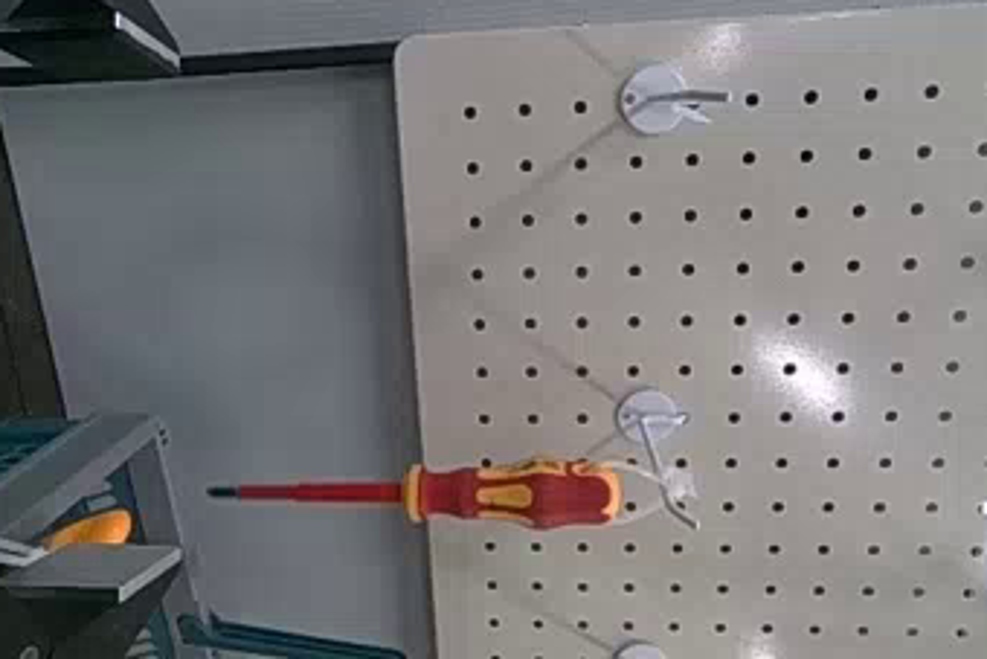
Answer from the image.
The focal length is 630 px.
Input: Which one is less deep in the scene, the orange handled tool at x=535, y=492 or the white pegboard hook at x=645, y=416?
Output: the orange handled tool
